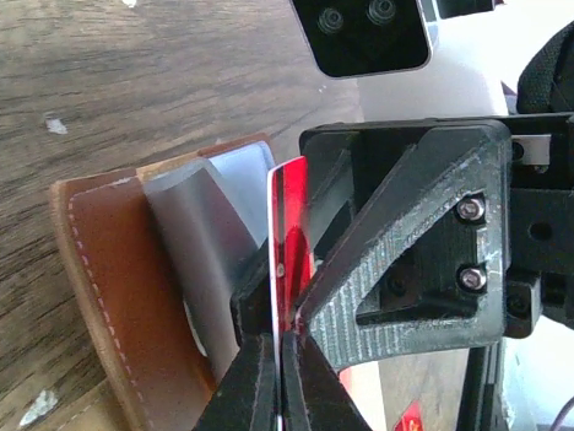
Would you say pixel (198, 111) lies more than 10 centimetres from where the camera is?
Yes
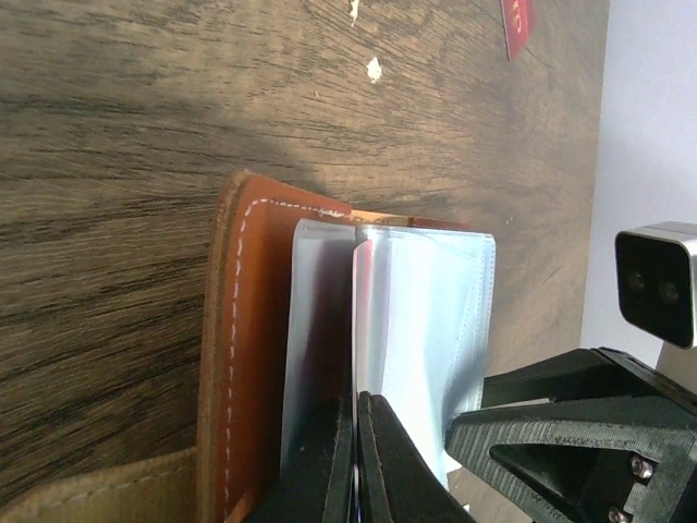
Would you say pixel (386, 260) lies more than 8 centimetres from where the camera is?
Yes
